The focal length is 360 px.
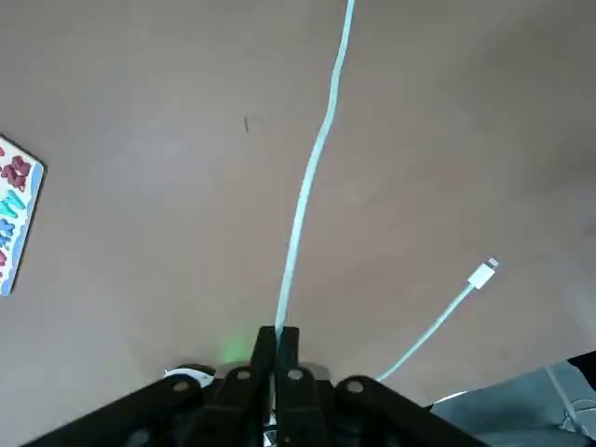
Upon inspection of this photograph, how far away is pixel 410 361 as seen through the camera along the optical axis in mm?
552

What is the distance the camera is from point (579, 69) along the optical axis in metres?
0.381

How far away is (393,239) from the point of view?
489 millimetres

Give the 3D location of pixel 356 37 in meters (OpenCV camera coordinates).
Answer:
(0.065, -0.220, 0.413)

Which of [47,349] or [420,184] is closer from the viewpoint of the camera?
[420,184]

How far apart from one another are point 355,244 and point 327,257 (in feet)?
0.147

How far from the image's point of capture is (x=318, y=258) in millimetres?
521

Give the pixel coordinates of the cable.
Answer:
(307, 186)

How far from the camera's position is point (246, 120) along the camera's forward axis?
18.56 inches

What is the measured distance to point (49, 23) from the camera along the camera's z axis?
1.569 feet

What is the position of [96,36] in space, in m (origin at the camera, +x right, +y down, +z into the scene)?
(-0.268, -0.253, 0.472)

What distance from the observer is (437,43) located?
1.307 ft

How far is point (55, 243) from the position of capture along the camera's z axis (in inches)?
23.96

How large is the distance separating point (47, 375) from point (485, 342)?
32.66 inches

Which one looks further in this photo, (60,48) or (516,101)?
(60,48)

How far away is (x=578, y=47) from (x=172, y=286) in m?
0.614

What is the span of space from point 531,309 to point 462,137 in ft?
0.839

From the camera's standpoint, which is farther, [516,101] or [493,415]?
[493,415]
